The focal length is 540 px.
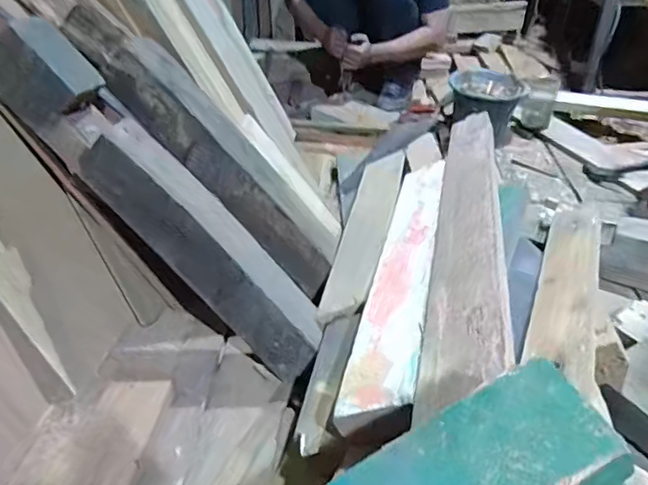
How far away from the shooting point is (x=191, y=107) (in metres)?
0.98

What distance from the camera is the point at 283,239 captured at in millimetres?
1012

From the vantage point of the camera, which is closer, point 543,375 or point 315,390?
point 543,375

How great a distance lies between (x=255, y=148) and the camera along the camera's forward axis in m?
1.08

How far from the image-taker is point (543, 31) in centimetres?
213.8

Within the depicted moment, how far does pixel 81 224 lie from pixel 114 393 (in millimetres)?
308

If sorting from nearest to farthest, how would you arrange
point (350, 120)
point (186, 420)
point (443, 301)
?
1. point (443, 301)
2. point (186, 420)
3. point (350, 120)

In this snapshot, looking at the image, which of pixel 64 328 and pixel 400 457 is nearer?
pixel 400 457

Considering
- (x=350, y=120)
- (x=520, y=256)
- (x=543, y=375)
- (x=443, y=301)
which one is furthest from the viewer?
(x=350, y=120)

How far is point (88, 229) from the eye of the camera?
957mm

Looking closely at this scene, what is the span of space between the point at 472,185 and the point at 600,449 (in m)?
0.71

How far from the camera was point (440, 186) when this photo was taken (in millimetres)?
1134

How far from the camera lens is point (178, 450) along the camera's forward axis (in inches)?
32.24

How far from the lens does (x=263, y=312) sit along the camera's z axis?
0.89 meters

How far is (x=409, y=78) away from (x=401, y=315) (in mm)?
1300

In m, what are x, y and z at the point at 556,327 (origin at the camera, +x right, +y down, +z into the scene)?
(0.353, 0.129, 0.822)

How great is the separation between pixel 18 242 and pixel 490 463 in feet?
2.68

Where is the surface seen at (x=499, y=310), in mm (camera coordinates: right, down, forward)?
(219, 85, 674)

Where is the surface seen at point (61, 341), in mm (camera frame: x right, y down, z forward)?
(-502, 189, 1036)

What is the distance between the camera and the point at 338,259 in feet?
3.48

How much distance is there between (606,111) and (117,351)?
1.61 meters

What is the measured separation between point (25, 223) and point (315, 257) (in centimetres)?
49.8

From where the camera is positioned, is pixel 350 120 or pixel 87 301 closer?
pixel 87 301
